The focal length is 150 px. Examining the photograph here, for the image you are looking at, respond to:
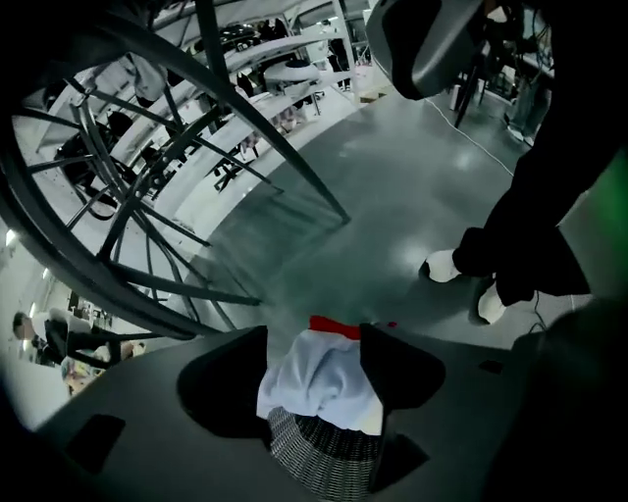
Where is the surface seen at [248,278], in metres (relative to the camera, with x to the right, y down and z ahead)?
(-0.290, 0.125, 0.638)

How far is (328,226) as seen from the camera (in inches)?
24.99

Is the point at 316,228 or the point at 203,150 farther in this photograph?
the point at 203,150

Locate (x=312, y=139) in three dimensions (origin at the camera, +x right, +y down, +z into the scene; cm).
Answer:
(0.2, -86.1, 97.4)

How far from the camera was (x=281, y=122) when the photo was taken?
54.13 inches

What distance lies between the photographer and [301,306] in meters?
0.53

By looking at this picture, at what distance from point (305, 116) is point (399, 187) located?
1.74 meters

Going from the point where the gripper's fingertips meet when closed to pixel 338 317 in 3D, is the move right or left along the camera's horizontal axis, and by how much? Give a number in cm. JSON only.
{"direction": "right", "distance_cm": 8.2}

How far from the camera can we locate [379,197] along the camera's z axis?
628mm

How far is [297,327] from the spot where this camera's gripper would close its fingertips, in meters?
0.46

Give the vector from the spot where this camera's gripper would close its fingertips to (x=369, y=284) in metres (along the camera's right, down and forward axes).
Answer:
(0.196, 0.066, 0.392)

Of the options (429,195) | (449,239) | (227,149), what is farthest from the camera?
(227,149)

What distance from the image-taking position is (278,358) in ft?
1.55

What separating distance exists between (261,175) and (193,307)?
1.999ft

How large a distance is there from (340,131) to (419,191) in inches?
30.36

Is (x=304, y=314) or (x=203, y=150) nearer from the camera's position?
(x=304, y=314)

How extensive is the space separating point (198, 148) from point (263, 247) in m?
1.10

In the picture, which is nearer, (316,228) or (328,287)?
(328,287)

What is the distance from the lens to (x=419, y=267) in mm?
474

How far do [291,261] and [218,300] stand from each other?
1.178ft

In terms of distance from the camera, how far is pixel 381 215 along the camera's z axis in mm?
593

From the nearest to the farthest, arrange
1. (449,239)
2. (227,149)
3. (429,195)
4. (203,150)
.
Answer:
(449,239), (429,195), (227,149), (203,150)

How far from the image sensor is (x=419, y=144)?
707 mm

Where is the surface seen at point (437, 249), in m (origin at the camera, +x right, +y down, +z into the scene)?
(0.487, -0.008, 0.476)

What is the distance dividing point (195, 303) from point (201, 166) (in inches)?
30.11

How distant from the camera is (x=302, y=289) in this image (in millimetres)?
556

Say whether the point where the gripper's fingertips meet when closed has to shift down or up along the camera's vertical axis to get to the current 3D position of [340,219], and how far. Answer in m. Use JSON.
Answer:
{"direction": "up", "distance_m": 0.197}
